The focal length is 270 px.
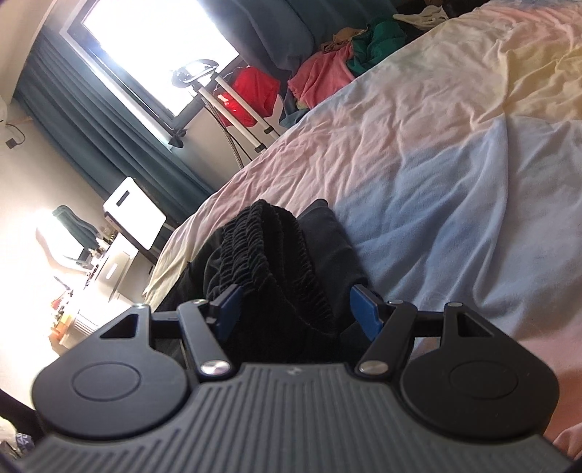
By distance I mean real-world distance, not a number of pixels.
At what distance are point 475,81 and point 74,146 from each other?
8.564 ft

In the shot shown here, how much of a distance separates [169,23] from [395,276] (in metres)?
1.97

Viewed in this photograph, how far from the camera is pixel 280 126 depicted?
4.670 feet

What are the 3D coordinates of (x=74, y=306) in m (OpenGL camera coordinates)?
(-1.128, -0.391, -0.989)

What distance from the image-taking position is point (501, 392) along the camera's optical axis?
0.04 m

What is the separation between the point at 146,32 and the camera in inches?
50.70

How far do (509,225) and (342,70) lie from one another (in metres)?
1.19

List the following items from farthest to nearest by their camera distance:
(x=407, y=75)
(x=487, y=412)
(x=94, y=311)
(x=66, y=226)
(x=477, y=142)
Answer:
1. (x=66, y=226)
2. (x=94, y=311)
3. (x=407, y=75)
4. (x=477, y=142)
5. (x=487, y=412)

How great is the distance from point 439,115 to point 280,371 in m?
0.38

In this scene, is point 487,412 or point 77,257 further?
point 77,257

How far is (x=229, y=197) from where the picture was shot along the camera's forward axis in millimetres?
631

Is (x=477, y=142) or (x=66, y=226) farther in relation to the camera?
(x=66, y=226)

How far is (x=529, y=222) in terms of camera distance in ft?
0.52

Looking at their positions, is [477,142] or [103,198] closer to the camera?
[477,142]

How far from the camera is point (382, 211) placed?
0.29 meters

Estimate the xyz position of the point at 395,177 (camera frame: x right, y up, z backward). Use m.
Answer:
(0.117, 0.062, -0.308)

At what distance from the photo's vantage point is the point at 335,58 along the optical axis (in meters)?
1.16

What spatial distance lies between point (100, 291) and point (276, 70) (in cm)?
158.1

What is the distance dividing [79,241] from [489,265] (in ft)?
8.15

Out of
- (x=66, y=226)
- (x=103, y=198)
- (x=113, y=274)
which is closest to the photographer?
(x=113, y=274)

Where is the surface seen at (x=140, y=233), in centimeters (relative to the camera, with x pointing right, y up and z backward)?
(-93.0, -2.7, -143.0)

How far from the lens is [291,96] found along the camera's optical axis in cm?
133.9

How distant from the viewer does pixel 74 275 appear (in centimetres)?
154.6
